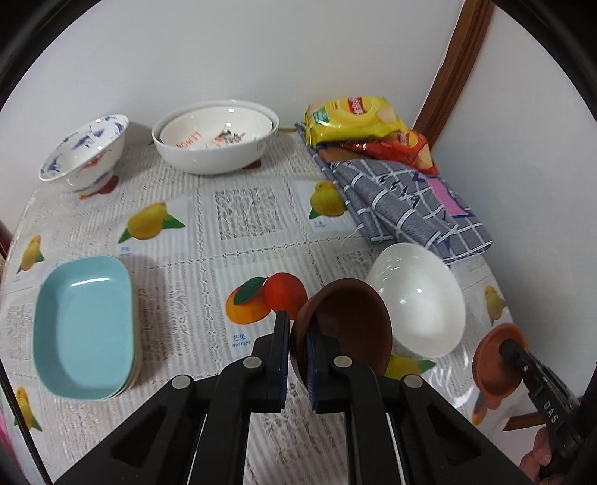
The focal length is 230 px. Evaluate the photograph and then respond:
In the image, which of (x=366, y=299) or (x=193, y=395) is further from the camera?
(x=366, y=299)

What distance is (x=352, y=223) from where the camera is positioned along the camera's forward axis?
0.31m

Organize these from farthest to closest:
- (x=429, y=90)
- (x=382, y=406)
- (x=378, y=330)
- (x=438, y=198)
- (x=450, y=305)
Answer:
(x=429, y=90)
(x=438, y=198)
(x=450, y=305)
(x=378, y=330)
(x=382, y=406)

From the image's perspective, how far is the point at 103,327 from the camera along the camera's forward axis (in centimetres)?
16.1

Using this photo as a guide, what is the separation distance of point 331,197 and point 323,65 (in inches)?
11.60

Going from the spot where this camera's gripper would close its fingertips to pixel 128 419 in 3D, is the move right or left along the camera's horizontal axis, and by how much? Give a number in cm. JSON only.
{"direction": "left", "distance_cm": 5.0}

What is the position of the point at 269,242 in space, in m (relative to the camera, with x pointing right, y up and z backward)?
(-0.029, 0.020, -0.263)

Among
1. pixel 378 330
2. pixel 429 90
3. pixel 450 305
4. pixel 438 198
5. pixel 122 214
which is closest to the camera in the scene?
pixel 378 330

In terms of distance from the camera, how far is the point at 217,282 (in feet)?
0.74

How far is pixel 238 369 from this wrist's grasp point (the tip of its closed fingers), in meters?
0.06

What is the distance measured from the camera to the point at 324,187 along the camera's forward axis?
0.32 m

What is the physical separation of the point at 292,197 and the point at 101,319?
0.28 metres

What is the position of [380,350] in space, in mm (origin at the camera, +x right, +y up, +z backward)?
(52, -55, -125)

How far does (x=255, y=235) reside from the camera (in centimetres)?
26.3

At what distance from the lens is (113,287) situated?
0.589 ft

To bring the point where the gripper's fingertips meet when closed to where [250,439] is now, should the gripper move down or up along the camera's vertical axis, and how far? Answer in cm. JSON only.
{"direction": "down", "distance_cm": 12.1}

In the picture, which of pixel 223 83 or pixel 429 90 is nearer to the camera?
pixel 223 83

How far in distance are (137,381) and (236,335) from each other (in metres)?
0.11

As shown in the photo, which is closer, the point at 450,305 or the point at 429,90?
the point at 450,305

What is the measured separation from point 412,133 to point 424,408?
49.6cm

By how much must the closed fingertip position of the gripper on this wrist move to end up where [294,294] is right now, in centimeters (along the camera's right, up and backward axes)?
(0.0, 0.0, -10.4)

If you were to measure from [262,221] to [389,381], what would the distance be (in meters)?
0.24

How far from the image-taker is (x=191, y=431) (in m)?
0.05

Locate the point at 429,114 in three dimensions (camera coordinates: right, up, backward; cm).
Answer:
(35.9, 38.7, -44.3)

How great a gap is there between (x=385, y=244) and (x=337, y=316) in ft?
0.62

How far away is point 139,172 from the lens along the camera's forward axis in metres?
0.29

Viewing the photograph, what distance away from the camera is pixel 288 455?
0.483ft
